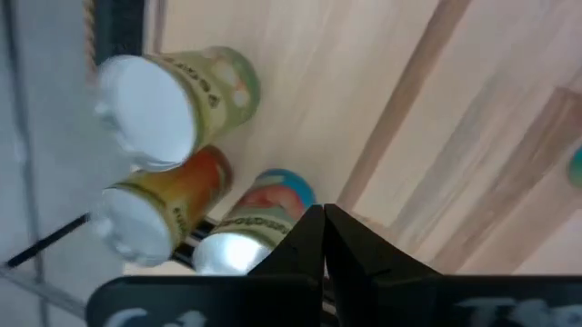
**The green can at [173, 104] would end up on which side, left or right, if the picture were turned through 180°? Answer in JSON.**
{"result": "right"}

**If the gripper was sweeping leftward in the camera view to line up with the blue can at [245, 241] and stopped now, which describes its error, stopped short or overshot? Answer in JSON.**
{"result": "stopped short"}

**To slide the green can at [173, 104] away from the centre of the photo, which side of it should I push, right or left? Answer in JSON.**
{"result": "right"}

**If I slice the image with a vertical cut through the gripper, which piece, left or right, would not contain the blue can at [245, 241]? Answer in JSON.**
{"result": "right"}

